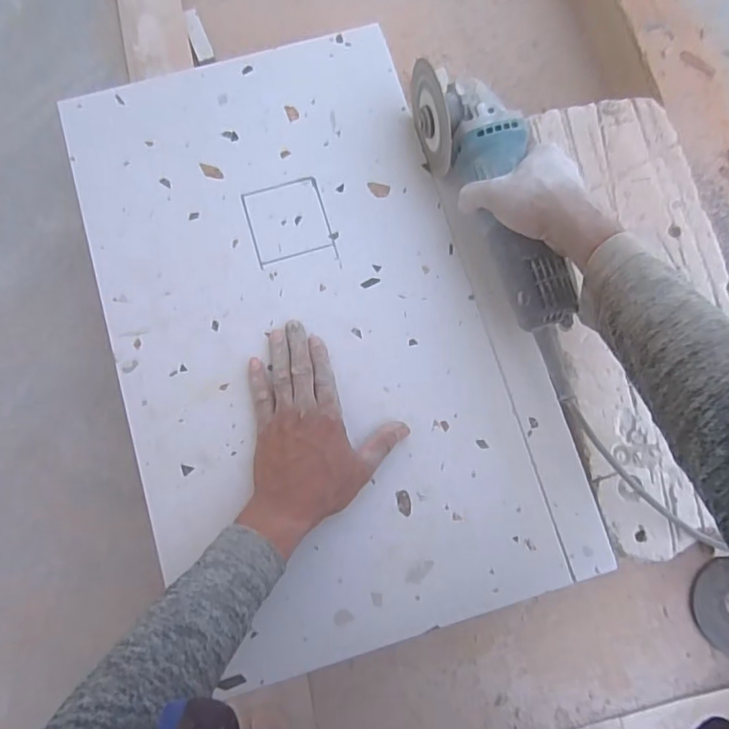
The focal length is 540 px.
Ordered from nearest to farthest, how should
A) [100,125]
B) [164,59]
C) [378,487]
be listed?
[378,487]
[100,125]
[164,59]

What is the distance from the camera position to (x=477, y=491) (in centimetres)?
49.7

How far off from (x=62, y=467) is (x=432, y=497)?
410 millimetres

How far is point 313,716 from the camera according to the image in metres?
0.556

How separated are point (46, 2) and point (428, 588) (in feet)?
2.751

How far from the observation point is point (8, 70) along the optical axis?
678mm

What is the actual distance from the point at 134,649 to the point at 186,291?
0.310 meters

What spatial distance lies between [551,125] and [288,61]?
11.35 inches

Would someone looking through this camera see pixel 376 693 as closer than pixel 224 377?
No

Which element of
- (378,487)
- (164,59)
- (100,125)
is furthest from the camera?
(164,59)

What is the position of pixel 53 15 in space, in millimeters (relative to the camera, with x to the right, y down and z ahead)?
(-398, -446, 689)

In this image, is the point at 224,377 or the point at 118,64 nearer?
the point at 224,377

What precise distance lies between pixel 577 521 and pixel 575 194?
0.289 m

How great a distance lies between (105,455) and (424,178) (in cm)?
45.6

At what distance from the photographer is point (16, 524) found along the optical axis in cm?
58.5

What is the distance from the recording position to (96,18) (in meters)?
0.689

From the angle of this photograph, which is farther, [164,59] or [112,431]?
[164,59]

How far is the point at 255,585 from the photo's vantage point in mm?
403

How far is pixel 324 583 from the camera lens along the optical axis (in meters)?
0.478

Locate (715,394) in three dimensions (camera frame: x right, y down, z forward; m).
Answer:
(0.219, 0.019, 0.337)

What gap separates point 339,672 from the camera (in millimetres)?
569

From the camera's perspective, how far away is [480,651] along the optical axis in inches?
22.53

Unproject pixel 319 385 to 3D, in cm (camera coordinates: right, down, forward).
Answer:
(-4.1, 1.9, 49.1)
